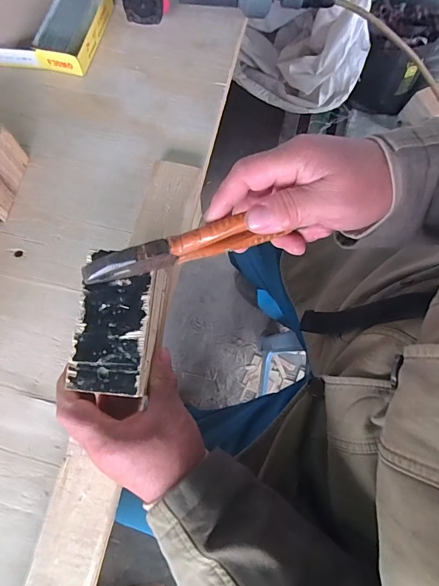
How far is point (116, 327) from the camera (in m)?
0.306
